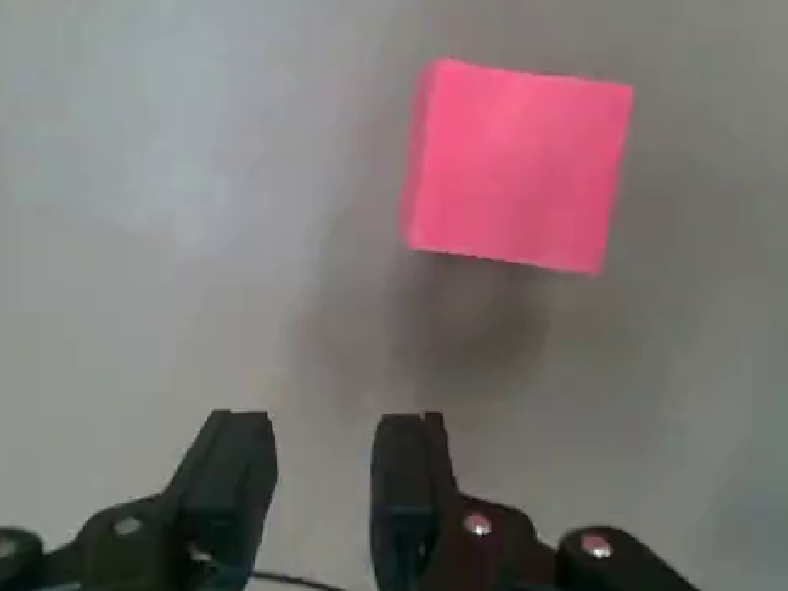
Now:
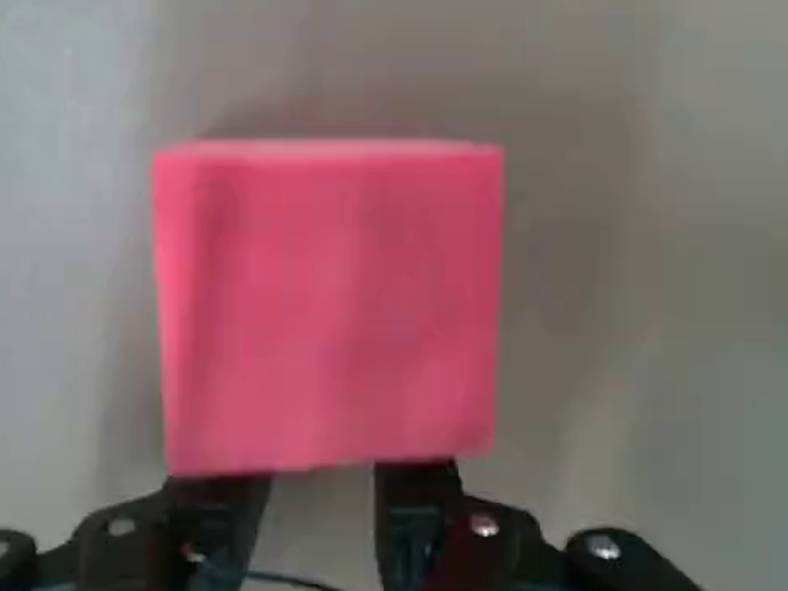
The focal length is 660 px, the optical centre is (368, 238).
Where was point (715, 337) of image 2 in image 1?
[767, 277]
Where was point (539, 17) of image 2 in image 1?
[666, 26]
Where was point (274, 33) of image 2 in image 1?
[488, 14]
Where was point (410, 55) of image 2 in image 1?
[574, 40]
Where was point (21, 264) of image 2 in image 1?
[305, 139]
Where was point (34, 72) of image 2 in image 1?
[337, 20]
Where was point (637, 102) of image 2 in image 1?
[729, 94]
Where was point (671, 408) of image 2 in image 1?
[726, 325]
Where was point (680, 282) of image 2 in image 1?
[745, 231]
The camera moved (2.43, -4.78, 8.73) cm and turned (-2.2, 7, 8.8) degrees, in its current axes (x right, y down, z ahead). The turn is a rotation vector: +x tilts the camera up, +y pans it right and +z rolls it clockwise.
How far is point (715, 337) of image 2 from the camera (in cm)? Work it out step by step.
Same point in image 1: (767, 277)
Lens distortion: small
Without the rotation = (767, 277) rotated by (2.2, -7, -8.8) degrees = (664, 198)
Parallax in y = 198 − 337 = -139 px
Pixels from centre = 198 − 238 = -40 px
Depth = (focal length × move down − pixels from centre × move ahead) / parallax = (660 × (-4.78) − (-40) × 8.73) / (-139) = (-3154.8 − (-349.2)) / (-139) = -2805.6 / (-139) = 20.2 cm
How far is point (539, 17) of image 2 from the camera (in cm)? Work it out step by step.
Same point in image 1: (666, 26)
Lens distortion: small
Without the rotation = (666, 26) rotated by (2.2, -7, -8.8) degrees = (541, -29)
Parallax in y = -29 − 17 = -46 px
Pixels from centre = -29 − 238 = -267 px
Depth = (focal length × move down − pixels from centre × move ahead) / parallax = (660 × (-4.78) − (-267) × 8.73) / (-46) = (-3154.8 − (-2330.91)) / (-46) = -823.89 / (-46) = 17.9 cm
